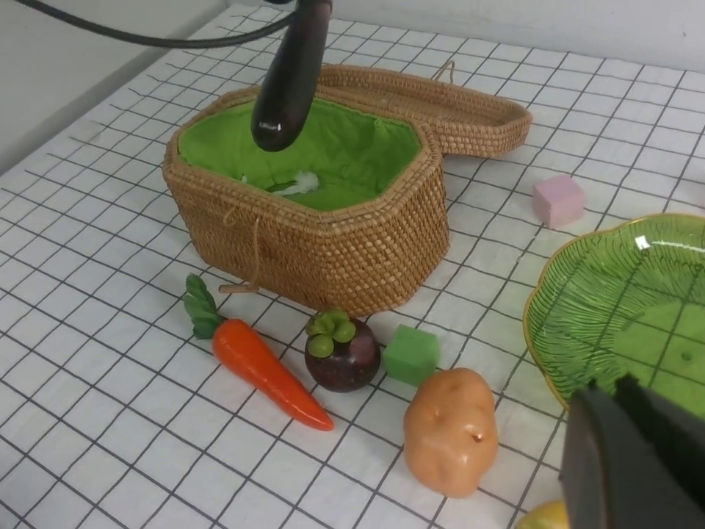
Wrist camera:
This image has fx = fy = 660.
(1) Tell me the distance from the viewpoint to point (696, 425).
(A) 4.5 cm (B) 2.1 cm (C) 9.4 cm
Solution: C
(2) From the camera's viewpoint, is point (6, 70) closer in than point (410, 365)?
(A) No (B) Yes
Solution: A
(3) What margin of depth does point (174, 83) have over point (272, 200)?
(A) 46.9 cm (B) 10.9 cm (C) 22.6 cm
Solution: A
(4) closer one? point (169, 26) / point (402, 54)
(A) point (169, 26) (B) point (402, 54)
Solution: B
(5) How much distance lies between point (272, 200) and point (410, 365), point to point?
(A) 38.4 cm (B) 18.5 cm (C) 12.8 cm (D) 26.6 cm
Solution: B
